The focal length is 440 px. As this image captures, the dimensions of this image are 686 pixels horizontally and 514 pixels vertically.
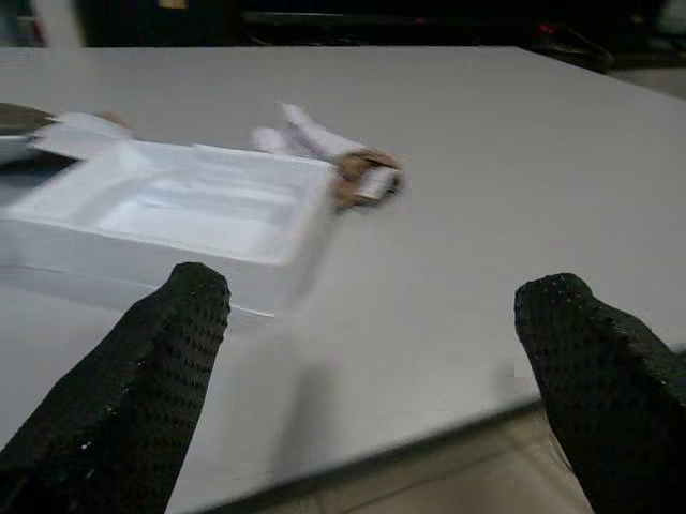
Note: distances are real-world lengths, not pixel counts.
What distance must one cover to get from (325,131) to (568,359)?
0.272 meters

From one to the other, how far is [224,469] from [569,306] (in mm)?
126

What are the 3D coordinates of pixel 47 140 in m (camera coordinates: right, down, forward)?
(-0.196, -0.071, 0.288)

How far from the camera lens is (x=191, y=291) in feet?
0.265

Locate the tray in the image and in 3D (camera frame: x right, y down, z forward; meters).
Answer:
(182, 215), at (-0.101, -0.021, 0.272)

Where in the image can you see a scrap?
(368, 177)

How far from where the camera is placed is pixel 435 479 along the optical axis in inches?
6.21

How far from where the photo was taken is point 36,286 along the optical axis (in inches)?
8.58

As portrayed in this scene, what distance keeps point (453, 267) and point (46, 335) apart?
209 millimetres

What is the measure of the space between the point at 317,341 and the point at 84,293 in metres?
0.119

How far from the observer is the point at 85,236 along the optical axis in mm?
210

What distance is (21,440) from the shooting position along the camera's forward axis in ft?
0.174

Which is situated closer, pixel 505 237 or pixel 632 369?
pixel 632 369

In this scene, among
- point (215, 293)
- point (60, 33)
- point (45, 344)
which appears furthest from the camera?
point (60, 33)

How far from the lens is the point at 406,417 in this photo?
172 millimetres

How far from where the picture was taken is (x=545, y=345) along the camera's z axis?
0.091 m

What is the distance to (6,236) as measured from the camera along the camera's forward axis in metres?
0.246

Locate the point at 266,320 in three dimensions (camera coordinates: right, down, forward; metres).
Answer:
(-0.037, 0.035, 0.209)

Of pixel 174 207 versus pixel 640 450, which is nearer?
pixel 640 450
